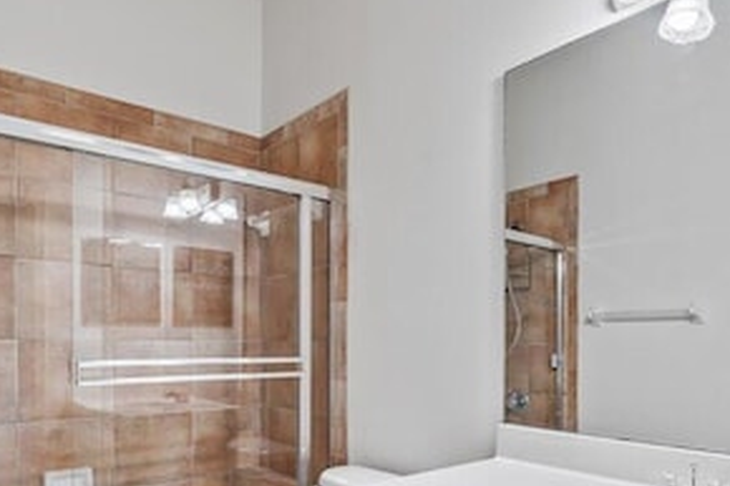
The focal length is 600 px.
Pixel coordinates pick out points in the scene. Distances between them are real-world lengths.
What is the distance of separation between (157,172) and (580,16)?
5.04ft

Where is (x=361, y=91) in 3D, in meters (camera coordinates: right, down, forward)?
(0.02, -0.53, 2.35)

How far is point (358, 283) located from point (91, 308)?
0.99m

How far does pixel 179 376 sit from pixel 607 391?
5.66ft

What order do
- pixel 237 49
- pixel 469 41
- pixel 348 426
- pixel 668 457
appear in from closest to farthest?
pixel 668 457 < pixel 469 41 < pixel 348 426 < pixel 237 49

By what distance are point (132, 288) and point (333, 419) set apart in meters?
0.91

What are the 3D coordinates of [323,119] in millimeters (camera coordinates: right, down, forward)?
(-135, -472, 2605)

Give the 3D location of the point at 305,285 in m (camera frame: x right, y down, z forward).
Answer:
(-0.21, 0.19, 2.49)

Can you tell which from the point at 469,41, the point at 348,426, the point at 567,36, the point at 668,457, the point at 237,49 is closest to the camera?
the point at 668,457

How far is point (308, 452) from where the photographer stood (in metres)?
2.35

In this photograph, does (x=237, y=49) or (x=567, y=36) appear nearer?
(x=567, y=36)

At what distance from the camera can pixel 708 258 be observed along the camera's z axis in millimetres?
1170

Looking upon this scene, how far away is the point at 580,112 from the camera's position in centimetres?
151

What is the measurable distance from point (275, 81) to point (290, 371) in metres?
1.35

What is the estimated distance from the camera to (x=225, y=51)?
121 inches

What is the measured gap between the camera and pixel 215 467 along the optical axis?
2.52 meters

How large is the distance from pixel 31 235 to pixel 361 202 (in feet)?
3.91

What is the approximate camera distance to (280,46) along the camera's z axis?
2.98 m

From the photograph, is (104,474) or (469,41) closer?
(469,41)

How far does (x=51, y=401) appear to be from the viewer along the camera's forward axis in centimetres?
236

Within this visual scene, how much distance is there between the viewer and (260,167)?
3101 mm

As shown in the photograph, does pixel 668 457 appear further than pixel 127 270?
No

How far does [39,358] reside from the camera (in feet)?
7.81
